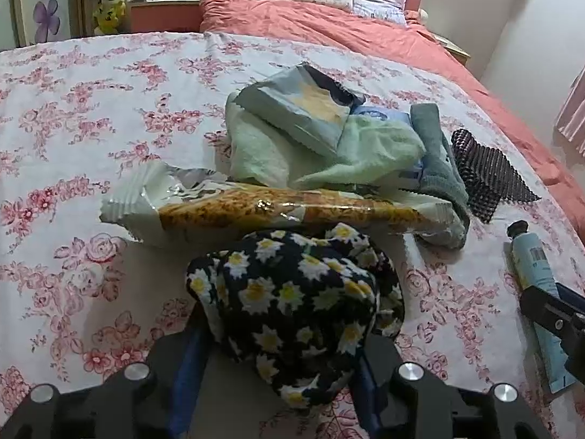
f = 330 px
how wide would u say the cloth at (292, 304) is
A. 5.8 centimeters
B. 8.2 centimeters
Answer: A
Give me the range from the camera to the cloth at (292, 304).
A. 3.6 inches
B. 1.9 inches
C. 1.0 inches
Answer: A
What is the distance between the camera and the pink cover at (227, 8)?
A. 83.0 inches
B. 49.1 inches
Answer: B
